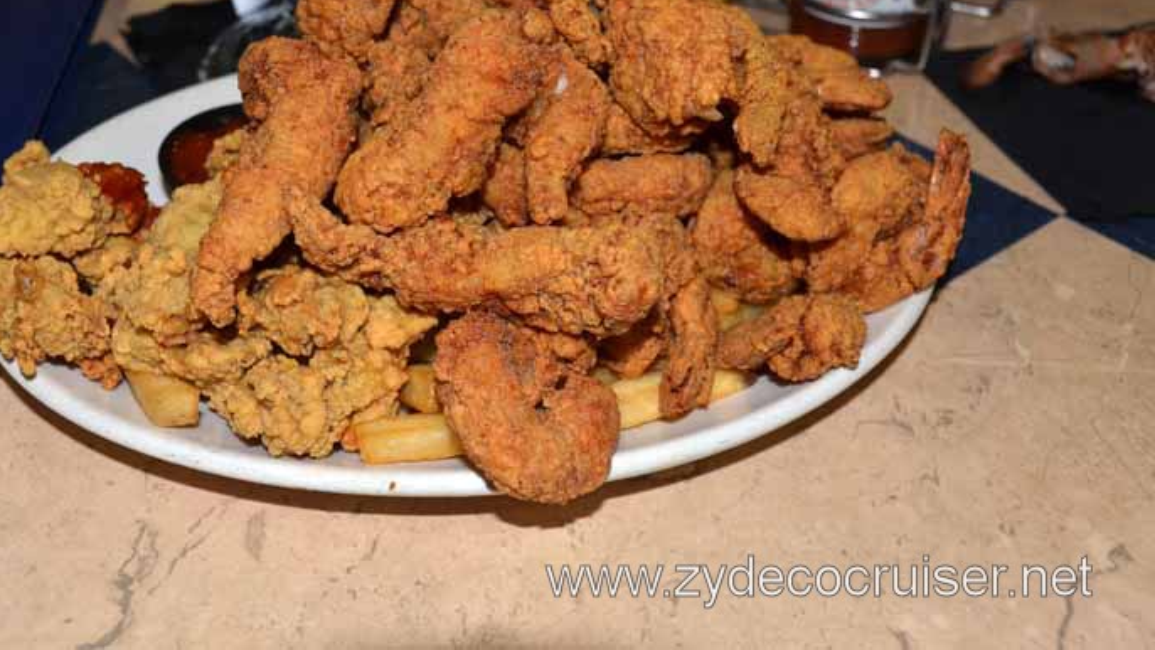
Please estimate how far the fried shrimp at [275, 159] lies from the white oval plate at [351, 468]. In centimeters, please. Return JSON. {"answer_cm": 10}
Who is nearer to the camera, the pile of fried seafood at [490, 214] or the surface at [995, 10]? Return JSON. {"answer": "pile of fried seafood at [490, 214]"}
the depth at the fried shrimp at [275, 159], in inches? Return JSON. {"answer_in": 26}
